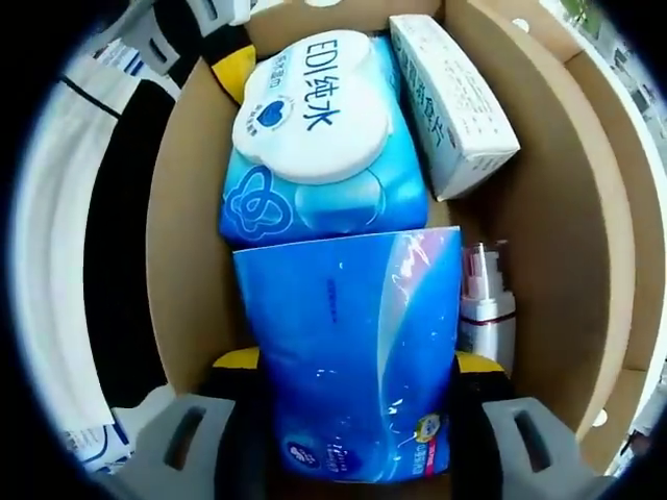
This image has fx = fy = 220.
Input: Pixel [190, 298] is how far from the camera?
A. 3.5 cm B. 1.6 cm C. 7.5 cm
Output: C. 7.5 cm
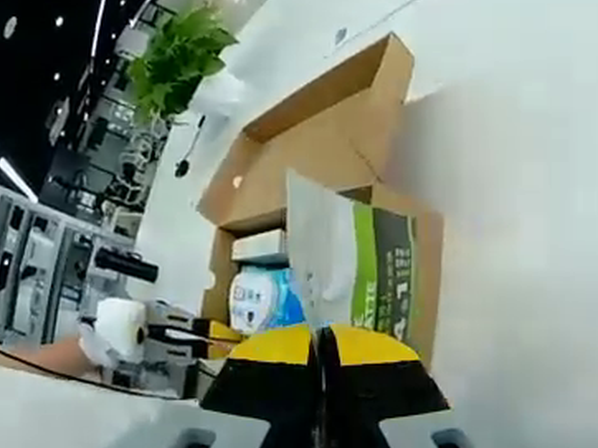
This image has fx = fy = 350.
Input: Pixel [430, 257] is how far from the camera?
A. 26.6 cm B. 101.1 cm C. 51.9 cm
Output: A. 26.6 cm
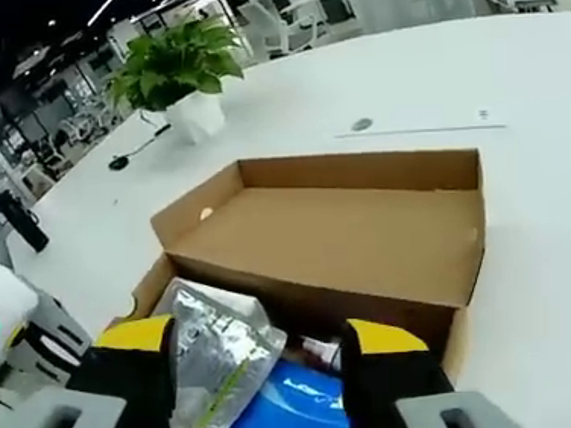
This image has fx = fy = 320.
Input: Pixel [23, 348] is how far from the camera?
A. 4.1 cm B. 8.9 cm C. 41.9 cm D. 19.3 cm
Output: D. 19.3 cm
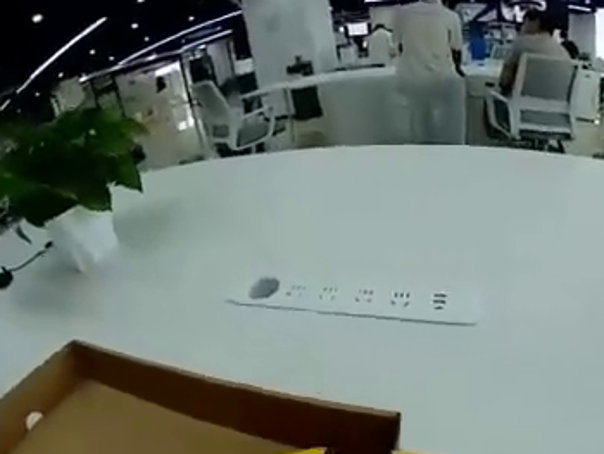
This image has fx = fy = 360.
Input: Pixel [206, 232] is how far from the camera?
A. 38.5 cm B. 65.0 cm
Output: B. 65.0 cm
